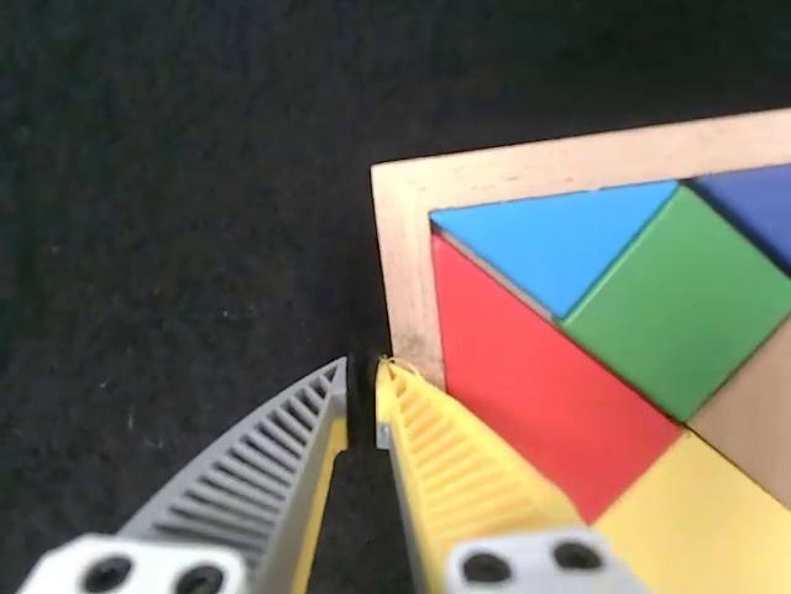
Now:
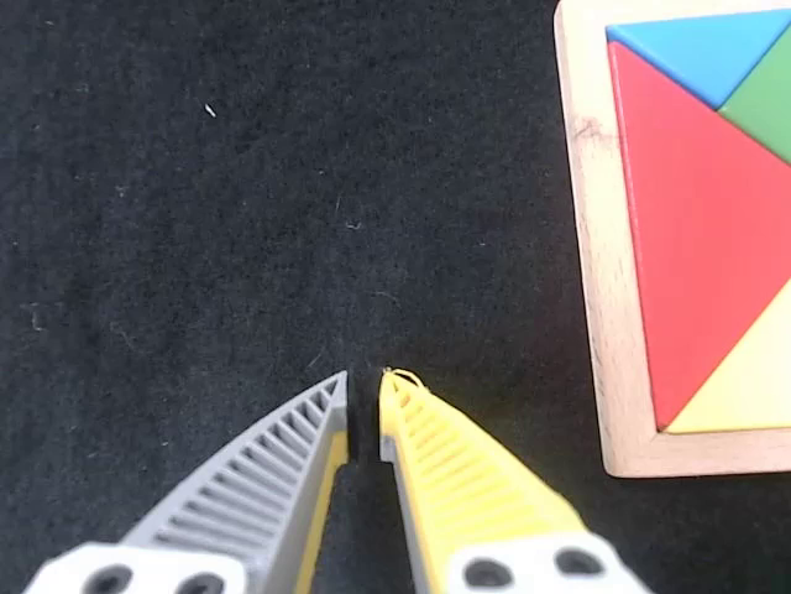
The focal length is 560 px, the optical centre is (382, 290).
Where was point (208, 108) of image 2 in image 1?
out of view
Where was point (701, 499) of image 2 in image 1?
out of view
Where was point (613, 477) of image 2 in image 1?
out of view
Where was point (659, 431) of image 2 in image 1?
out of view
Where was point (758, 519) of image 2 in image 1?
out of view
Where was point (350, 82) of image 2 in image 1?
[118, 279]
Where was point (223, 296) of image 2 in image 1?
[28, 527]
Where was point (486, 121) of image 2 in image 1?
[295, 322]
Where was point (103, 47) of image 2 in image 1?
out of view
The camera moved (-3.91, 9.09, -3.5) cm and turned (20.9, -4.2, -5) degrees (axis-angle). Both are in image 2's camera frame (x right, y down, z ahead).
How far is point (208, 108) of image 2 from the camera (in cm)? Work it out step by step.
In image 1: out of view, so can't triangulate
Depth by eye ≈ 15.1 cm
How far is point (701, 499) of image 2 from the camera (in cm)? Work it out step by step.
In image 1: out of view, so can't triangulate
Depth by eye ≈ 13.0 cm
